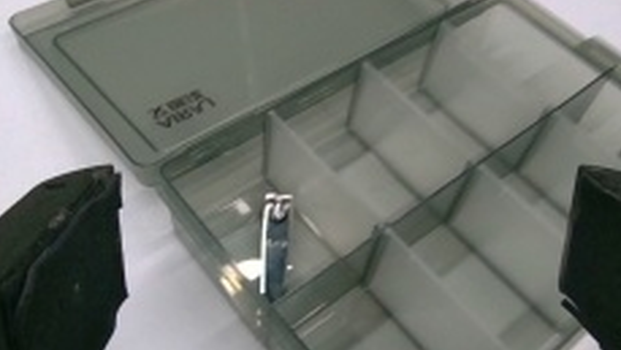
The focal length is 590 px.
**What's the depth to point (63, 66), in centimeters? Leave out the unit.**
26.8

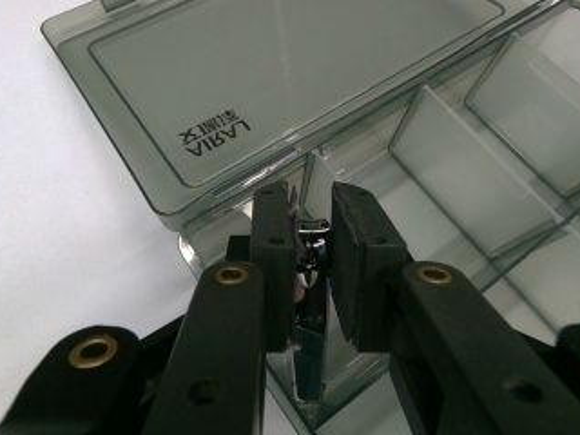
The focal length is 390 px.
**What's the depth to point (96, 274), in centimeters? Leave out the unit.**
14.6

